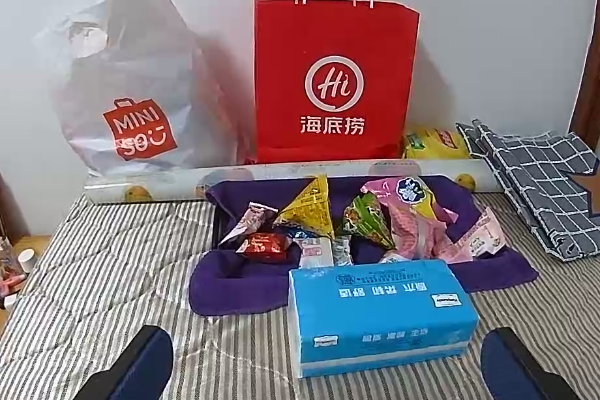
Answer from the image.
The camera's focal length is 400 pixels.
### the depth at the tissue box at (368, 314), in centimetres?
31.4 cm.

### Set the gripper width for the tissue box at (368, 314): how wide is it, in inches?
3.6 in.

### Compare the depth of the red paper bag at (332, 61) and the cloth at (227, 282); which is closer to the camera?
The cloth.

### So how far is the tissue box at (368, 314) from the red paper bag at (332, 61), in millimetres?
369 mm.

